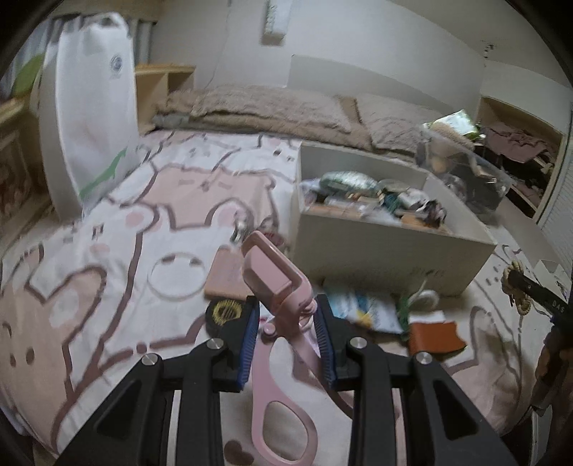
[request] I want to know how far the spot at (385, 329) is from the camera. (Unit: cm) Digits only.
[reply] 21.2
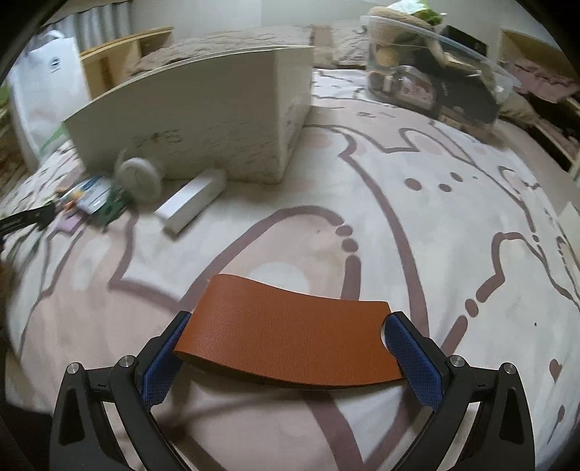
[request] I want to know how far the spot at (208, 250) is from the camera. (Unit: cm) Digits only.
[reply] 14.7
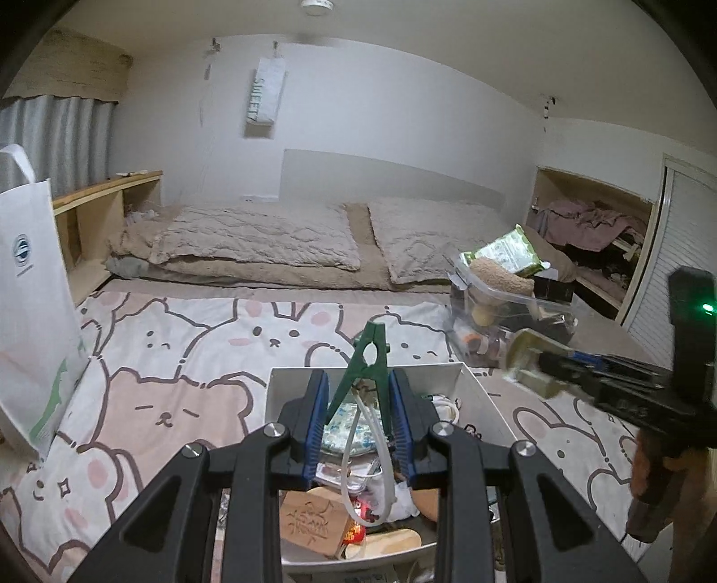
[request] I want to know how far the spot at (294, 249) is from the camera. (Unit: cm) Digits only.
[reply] 81.8
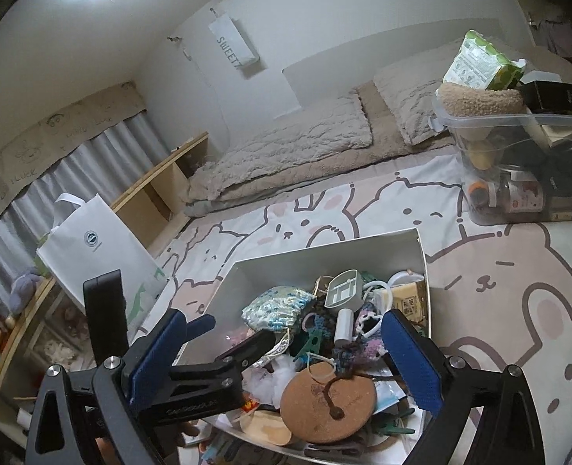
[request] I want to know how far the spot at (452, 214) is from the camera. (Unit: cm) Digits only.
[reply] 38.8
